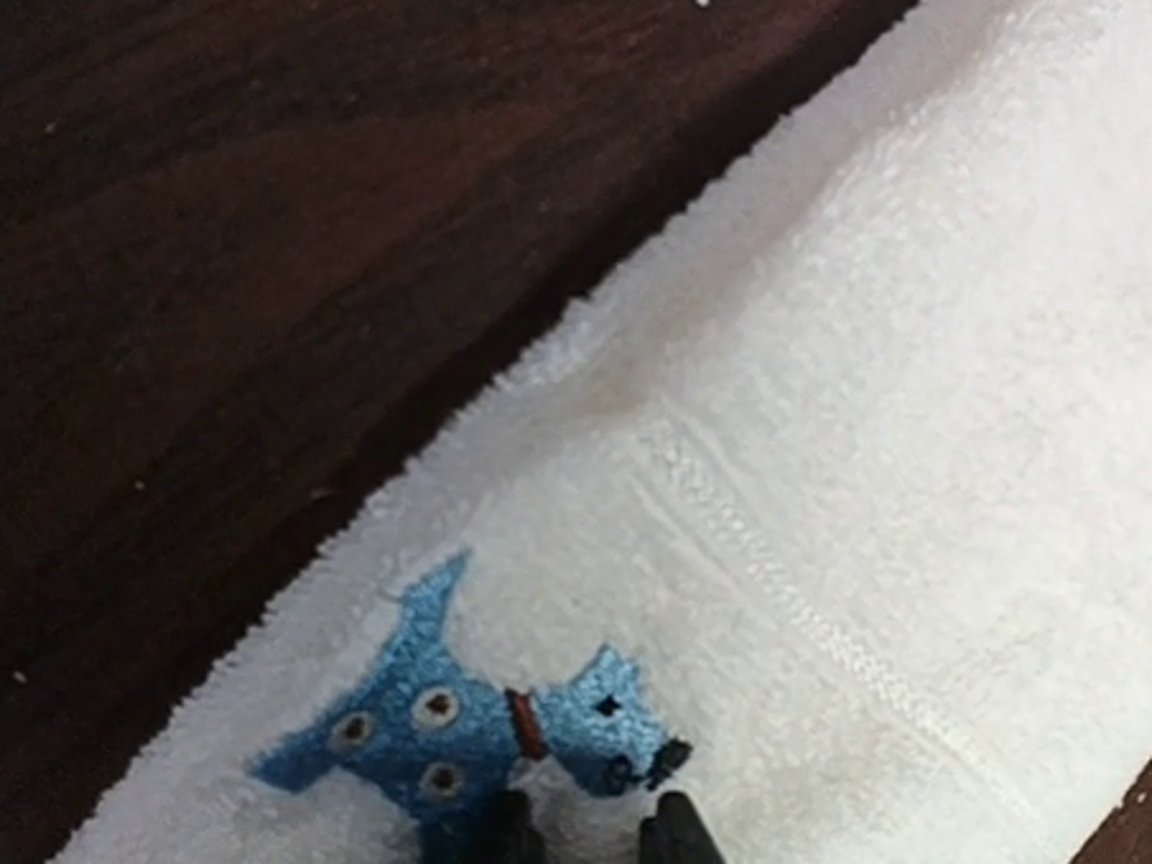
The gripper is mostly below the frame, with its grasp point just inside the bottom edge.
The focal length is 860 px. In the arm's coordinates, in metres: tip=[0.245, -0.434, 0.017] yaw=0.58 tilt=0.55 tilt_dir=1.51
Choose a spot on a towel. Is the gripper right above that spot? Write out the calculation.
Towel: at (870, 523)
Spot straight below the gripper: (591, 829)
Offset right in the picture ≈ 0.032 m
Offset up in the picture ≈ 0.036 m
Picture right, in the arm's axes = (cos(yaw), sin(yaw)) = (cos(0.58), sin(0.58)) = (0.836, 0.548)
Picture up, in the arm's axes = (-sin(yaw), cos(yaw)) = (-0.548, 0.836)
Move = offset right × picture right + offset up × picture up = 0.032 × (0.836, 0.548) + 0.036 × (-0.548, 0.836) = (0.007, 0.048) m
New position = tip + move = (0.245, -0.434) + (0.007, 0.048) = (0.252, -0.386) m
Distance to move = √(0.007² + 0.048²) = 0.049 m
Lined up (within 0.02 m)? 0.049 ≥ 0.02, so no
